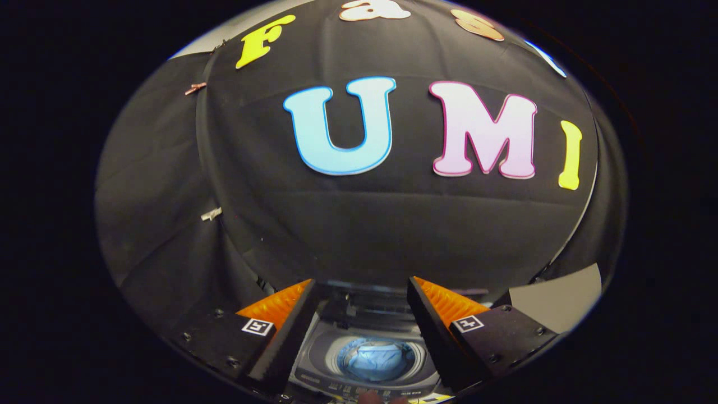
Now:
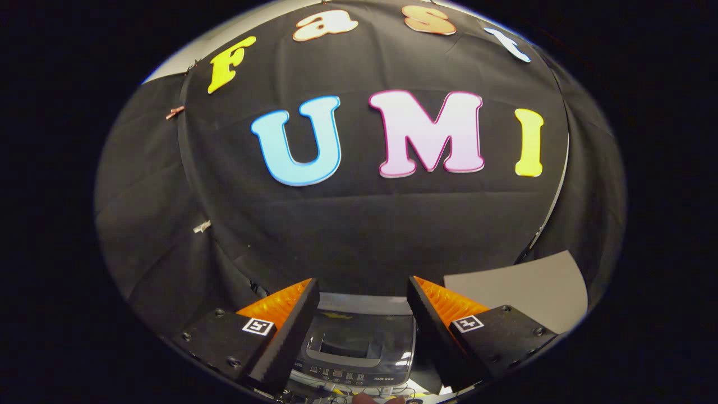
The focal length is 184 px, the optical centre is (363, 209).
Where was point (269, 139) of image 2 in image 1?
[305, 118]
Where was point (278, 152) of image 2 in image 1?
[314, 134]
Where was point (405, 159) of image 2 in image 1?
[462, 156]
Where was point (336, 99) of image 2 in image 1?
[392, 81]
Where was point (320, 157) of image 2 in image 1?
[366, 143]
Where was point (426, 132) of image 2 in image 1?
[486, 130]
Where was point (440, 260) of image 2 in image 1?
[471, 269]
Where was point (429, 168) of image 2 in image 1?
[485, 170]
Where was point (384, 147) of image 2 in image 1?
[442, 141]
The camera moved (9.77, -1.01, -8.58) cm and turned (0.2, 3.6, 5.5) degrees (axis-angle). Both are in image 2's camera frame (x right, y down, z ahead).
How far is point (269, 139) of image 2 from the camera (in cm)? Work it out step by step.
Same point in image 1: (305, 118)
Lens distortion: too large to triangulate
Estimated depth ≈ 55.2 cm
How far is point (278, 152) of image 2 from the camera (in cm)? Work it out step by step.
Same point in image 1: (314, 134)
Lens distortion: too large to triangulate
Estimated depth ≈ 57.7 cm
